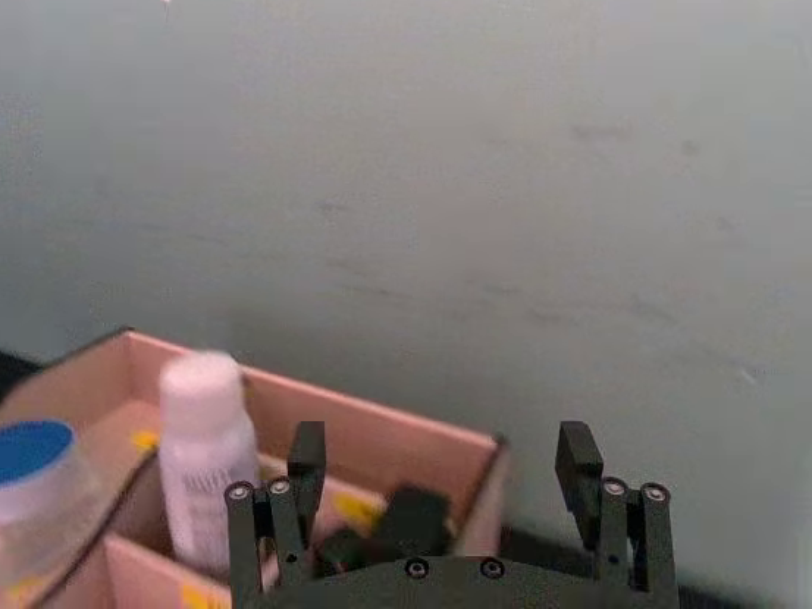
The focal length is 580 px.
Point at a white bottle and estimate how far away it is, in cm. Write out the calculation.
Pixel: (207, 436)
Edges: (160, 469), (258, 460)
Span in pixels = sqrt((258 - 160)^2 + (469 - 460)^2) = 98 px
Physical span ≈ 4.3 cm
Depth = focal length * physical span / span in pixels = 580 * 4.3 / 98 = 25.4 cm
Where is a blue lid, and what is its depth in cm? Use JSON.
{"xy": [2, 455], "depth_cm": 27.4}
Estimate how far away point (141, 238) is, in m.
0.494
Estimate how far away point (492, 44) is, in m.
0.330
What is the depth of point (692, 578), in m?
0.392
